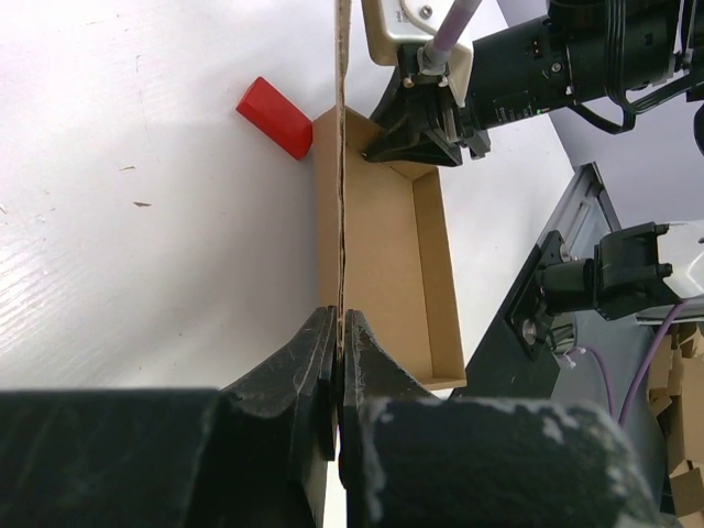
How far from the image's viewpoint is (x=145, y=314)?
24.4cm

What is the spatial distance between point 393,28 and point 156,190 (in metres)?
0.16

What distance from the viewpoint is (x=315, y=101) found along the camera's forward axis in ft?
1.16

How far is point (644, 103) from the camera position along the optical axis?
0.835 ft

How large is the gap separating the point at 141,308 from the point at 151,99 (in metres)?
0.13

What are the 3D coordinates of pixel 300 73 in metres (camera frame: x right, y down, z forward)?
(-0.046, -0.159, 0.350)

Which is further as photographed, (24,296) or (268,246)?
(268,246)

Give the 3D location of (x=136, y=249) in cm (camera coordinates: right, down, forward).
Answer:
(-12.7, -1.1, 24.7)

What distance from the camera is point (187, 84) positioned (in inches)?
11.18

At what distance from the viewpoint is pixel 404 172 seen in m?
0.39

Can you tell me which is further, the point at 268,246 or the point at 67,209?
the point at 268,246

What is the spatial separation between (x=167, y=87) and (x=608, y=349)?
0.68 m

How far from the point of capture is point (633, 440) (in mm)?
634

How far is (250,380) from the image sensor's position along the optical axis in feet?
0.28

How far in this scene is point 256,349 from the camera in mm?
285

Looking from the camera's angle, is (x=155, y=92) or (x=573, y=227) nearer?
(x=155, y=92)

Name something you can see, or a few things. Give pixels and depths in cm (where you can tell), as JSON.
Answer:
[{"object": "red block", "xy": [276, 116], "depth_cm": 31.0}, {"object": "tray", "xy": [385, 265], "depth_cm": 35.6}, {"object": "thin panel", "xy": [342, 220]}]

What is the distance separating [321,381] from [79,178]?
0.718 feet
